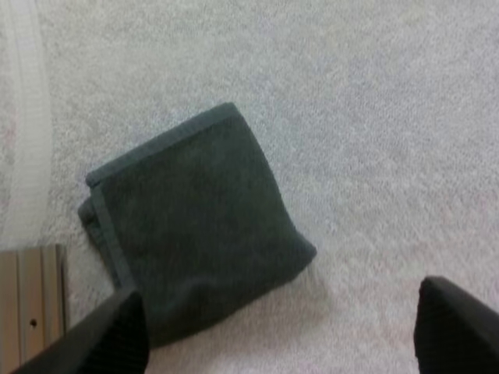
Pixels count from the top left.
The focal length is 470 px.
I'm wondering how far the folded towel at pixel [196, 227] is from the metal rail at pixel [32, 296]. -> Approximately 5.4 inches.
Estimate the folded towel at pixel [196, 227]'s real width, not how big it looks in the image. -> Approximately 5.5 inches.
